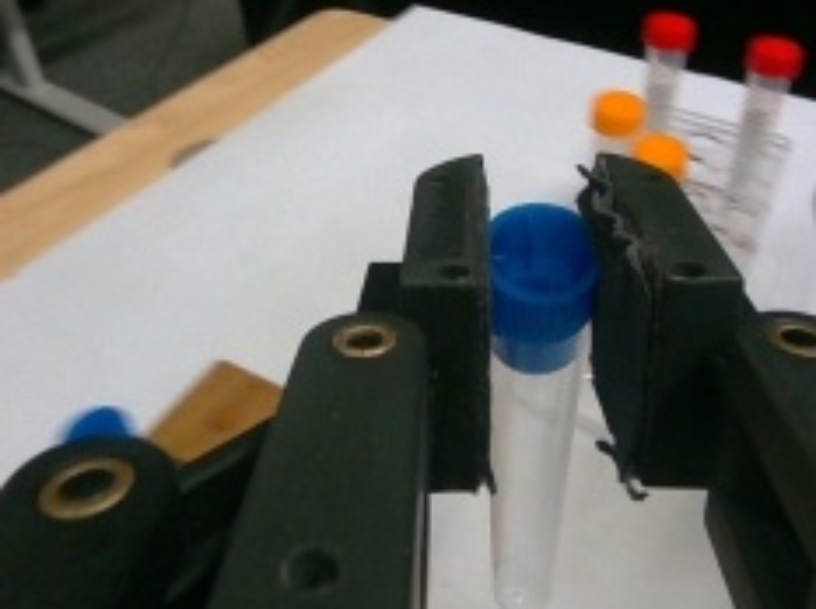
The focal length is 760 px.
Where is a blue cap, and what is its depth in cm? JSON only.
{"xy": [530, 341], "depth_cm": 9.3}
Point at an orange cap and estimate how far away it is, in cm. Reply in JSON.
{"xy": [618, 117], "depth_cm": 30.4}
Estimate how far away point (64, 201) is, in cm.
47.9
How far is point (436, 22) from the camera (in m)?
0.647
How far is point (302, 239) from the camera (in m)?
0.424
